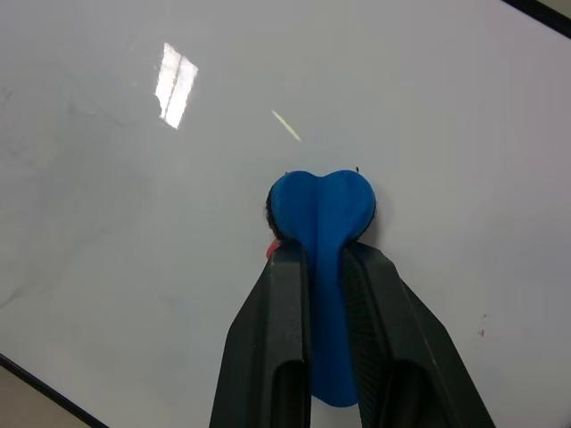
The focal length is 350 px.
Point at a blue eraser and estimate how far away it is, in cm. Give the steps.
Position in the image: (321, 209)
Endpoints: (321, 176), (328, 402)
Span in the image = √((328 - 321)² + (402 - 176)²) = 226 px
Physical span ≈ 6.4 cm
Distance = focal length · physical span / span in the image = 350 · 6.4 / 226 = 9.9 cm
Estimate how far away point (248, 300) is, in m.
0.072
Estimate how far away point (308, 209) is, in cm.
10.0
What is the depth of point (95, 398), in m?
0.141
